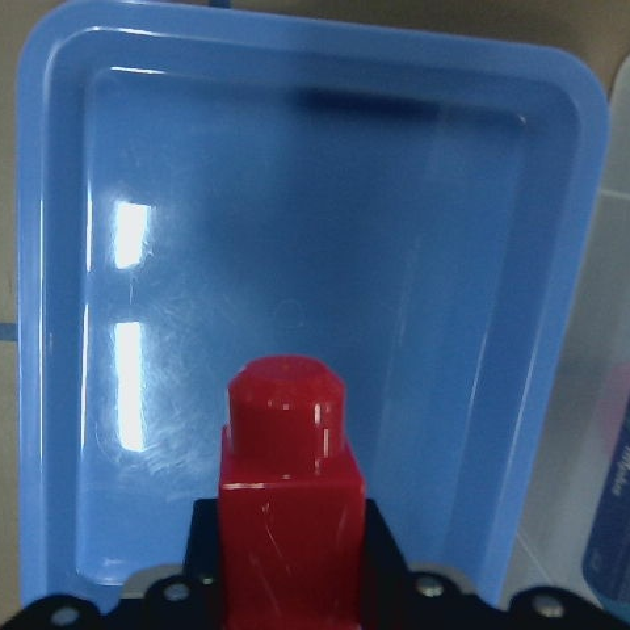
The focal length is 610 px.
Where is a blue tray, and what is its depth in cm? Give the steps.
Position in the image: (250, 184)
Edges: (20, 304), (568, 304)
Span in pixels = 568 - 20 = 548 px
True span ≈ 26.2 cm
Depth = focal length · true span / span in pixels = 610 · 26.2 / 548 = 29.2 cm
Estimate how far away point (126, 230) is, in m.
0.303
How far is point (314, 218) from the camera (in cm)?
30.5
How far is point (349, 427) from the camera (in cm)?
33.8
